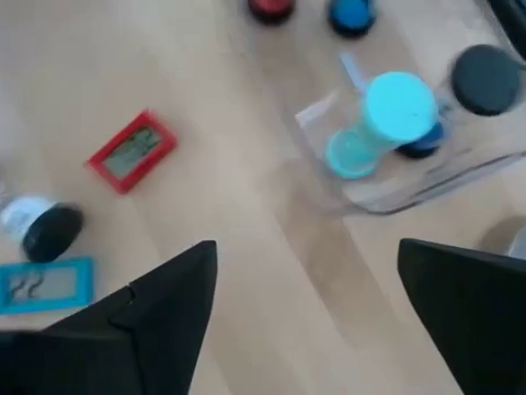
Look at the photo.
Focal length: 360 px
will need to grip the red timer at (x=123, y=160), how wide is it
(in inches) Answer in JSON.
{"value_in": 1.4}

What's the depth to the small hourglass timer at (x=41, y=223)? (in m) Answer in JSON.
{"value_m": 0.233}

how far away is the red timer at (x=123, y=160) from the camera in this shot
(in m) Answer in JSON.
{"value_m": 0.276}

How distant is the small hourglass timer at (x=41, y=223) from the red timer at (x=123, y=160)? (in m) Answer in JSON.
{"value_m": 0.072}

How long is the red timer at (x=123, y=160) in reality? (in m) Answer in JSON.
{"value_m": 0.060}

